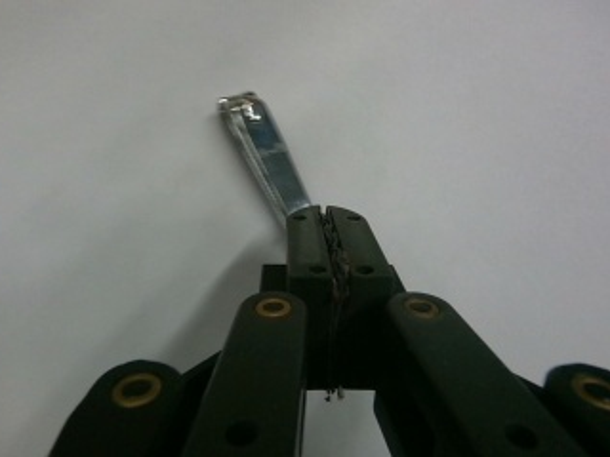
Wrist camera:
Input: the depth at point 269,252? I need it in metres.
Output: 0.121 metres
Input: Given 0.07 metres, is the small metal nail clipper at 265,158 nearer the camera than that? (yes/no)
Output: no
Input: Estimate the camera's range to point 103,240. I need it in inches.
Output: 4.5 inches
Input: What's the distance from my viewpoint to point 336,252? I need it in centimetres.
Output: 8.6 centimetres
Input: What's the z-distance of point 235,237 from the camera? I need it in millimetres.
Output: 121 millimetres
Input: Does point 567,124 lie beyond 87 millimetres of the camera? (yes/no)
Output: yes
